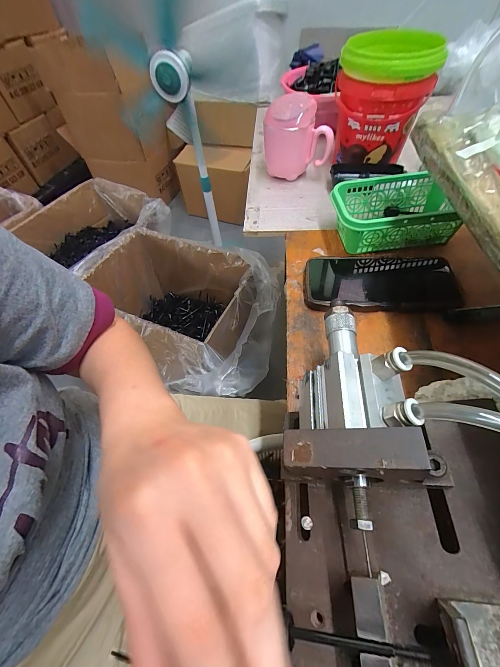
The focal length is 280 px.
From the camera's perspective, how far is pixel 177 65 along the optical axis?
74.7 cm

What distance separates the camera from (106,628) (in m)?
0.29

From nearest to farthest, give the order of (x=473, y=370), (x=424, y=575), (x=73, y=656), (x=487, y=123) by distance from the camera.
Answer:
(x=473, y=370), (x=424, y=575), (x=487, y=123), (x=73, y=656)

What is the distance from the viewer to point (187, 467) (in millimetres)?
112

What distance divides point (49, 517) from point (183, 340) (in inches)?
16.41

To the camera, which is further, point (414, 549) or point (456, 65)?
point (456, 65)

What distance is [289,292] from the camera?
0.34 meters

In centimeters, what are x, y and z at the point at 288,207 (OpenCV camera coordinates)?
(6.2, -20.0, 44.6)

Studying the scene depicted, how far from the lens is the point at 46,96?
5.460ft

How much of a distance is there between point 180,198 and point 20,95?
3.523ft

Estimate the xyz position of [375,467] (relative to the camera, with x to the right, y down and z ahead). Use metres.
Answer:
(0.061, 0.065, 0.137)

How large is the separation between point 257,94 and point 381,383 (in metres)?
1.57

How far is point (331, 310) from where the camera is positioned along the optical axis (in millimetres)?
232

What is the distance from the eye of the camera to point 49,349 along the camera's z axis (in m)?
0.23

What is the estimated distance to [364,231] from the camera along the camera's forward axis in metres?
0.33

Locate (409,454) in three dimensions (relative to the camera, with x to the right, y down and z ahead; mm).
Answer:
(76, 58, 134)

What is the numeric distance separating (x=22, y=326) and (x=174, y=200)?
1765 millimetres

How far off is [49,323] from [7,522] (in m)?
0.14

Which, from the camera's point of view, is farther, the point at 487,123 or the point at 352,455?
the point at 487,123

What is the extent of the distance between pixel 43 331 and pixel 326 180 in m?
0.46

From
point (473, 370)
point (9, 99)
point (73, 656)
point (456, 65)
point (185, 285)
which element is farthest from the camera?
point (9, 99)

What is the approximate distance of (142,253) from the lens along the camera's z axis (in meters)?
0.95

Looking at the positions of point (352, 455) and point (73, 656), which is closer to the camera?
point (352, 455)
